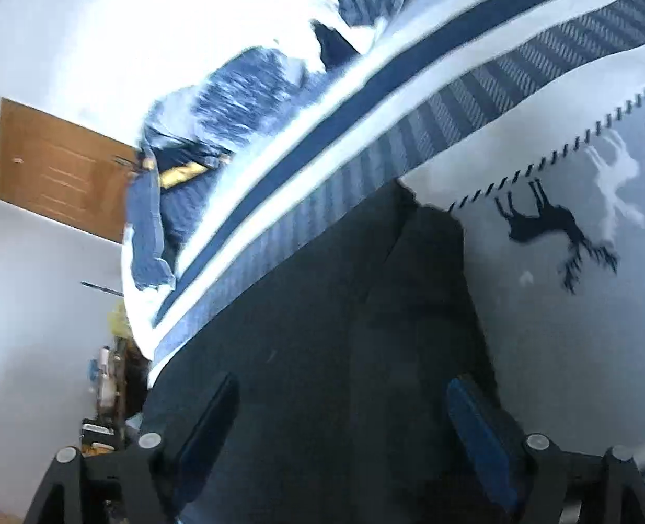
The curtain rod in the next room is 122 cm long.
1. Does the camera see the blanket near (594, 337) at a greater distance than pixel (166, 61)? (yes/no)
no
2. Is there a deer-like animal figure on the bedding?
Yes, there are antlered animal figures on it.
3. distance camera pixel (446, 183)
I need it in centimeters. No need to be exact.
29cm
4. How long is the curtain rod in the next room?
It's 122 cm long.
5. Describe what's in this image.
A tilted wrist-camera view of a bed with dark fabric lying on patterned bedding, a heap of blue cloth further back, a brown door at the left and two dark gripper fingers along the bottom edge.
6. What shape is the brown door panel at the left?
It looks rectangular.
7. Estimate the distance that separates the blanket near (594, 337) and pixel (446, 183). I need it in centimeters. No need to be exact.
19cm
